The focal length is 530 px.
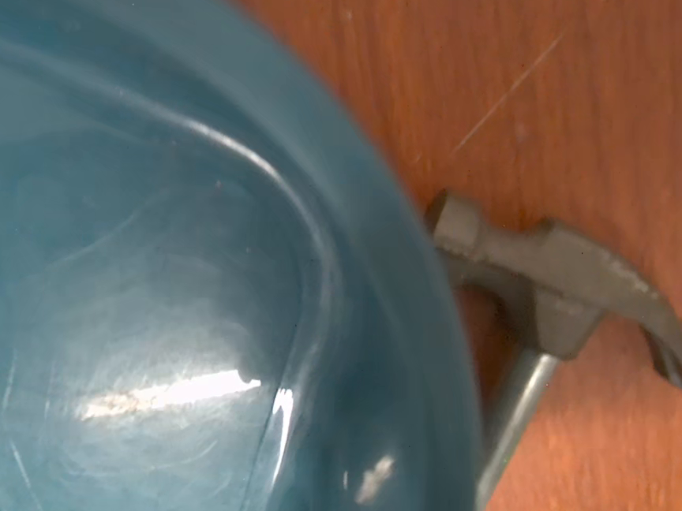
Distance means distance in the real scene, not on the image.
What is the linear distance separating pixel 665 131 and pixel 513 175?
30 mm

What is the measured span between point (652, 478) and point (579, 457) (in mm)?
19

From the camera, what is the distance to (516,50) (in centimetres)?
10.1

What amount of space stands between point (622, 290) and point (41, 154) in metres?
0.11

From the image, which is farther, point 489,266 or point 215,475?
point 215,475

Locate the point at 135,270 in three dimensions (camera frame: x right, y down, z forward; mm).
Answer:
(-42, 3, 109)

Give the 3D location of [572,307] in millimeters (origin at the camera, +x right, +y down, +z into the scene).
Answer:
(44, 9, 99)

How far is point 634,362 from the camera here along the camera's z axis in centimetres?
11.4

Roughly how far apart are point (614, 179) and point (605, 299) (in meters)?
0.02

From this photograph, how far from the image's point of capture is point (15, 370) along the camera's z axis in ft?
0.38

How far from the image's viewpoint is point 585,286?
9.8 centimetres

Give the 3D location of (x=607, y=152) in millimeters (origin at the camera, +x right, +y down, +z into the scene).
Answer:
(52, -18, 105)

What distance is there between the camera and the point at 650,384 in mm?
115

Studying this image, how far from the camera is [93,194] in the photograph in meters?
0.10

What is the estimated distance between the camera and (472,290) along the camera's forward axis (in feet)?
0.36

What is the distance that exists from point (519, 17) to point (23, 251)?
104 millimetres

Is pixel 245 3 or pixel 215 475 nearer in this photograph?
pixel 245 3

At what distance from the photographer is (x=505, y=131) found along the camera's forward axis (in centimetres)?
10.5

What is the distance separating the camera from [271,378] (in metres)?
0.12
